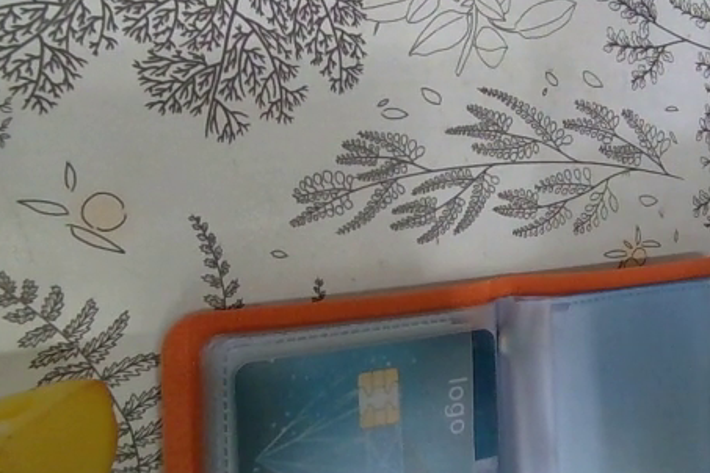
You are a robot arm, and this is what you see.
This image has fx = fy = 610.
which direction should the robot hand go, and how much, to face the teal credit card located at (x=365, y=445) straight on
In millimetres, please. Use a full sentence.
The sideways and vertical offset from the gripper's axis to the teal credit card located at (x=365, y=445) is 9 millimetres left and 26 millimetres down.
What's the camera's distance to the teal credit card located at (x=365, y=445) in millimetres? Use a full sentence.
The teal credit card located at (x=365, y=445) is at a depth of 118 millimetres.
